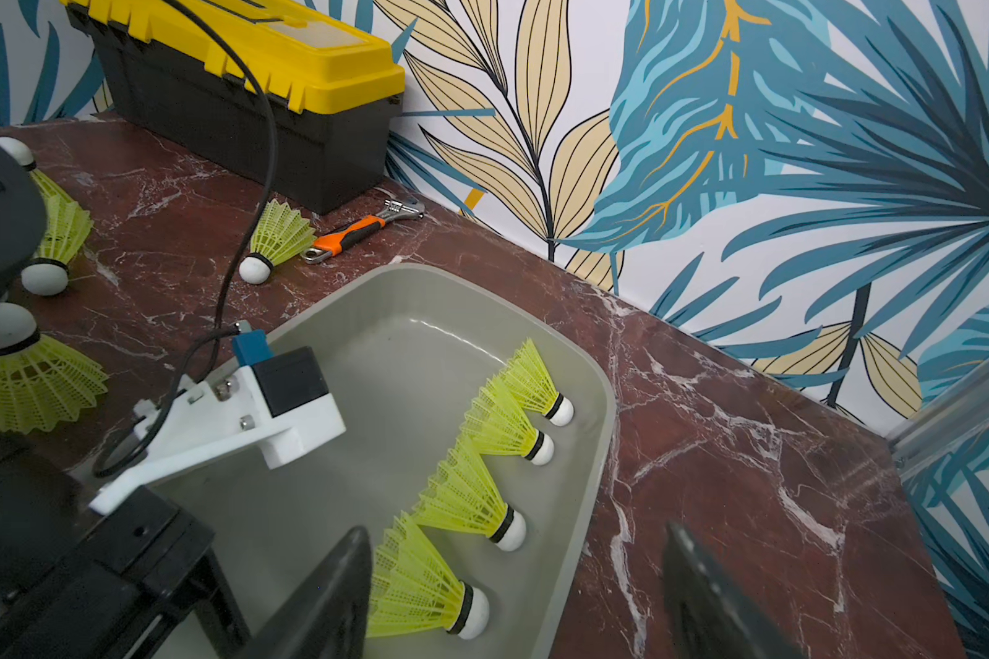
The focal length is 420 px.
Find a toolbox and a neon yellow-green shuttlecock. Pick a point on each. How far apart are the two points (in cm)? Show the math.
Toolbox: at (329, 75), depth ≈ 44.4 cm
Neon yellow-green shuttlecock: at (498, 431), depth ≈ 32.8 cm
Offset in the image plane ≈ 37.1 cm
Depth offset = 44.4 - 32.8 = 11.6 cm
Total distance = sqrt(offset in the image plane^2 + depth offset^2) = sqrt(37.1^2 + 11.6^2) = 38.9 cm
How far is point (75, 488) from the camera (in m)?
0.145
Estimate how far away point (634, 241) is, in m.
0.592
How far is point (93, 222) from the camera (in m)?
0.426
